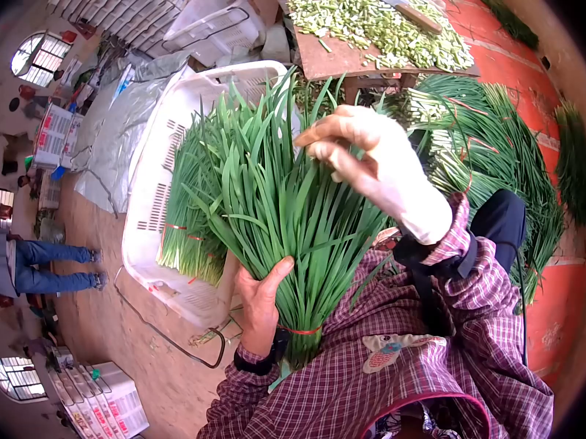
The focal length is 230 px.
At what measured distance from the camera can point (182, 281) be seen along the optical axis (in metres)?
0.641

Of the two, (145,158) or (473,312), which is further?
(145,158)

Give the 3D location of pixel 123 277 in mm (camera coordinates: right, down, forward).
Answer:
(-1089, 378, 1105)

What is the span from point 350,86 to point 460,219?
56.8 cm

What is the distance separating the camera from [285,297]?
0.321 meters

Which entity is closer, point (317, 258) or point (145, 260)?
point (317, 258)

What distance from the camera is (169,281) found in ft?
2.009

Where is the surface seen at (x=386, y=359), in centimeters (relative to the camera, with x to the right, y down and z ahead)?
(11.6, 16.8, 21.6)

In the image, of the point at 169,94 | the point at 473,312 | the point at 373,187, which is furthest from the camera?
the point at 169,94

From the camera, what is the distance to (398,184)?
0.166 metres

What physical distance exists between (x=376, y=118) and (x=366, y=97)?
26.79 inches

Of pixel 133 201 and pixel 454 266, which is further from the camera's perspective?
pixel 133 201

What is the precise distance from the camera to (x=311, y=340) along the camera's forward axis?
355mm

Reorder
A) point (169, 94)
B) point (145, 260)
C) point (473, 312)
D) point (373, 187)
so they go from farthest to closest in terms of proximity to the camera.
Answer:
1. point (145, 260)
2. point (169, 94)
3. point (473, 312)
4. point (373, 187)

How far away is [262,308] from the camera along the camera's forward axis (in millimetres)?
292

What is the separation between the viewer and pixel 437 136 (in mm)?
501

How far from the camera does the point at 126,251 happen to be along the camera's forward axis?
60.0cm

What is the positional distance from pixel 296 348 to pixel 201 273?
454mm

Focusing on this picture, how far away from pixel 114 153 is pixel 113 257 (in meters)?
0.995

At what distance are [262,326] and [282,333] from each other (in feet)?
0.254

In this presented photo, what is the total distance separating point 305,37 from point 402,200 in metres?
0.472

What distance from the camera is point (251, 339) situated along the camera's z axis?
288mm

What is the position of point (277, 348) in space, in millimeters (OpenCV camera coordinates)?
(-25, 223, 340)
